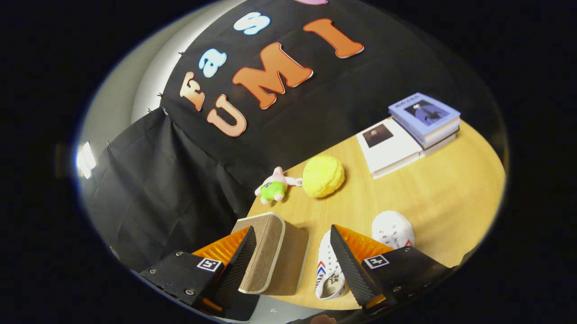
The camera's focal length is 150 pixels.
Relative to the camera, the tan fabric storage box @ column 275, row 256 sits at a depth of 11 inches.
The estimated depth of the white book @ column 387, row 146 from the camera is 16 inches.
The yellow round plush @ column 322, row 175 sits 18 inches from the camera.
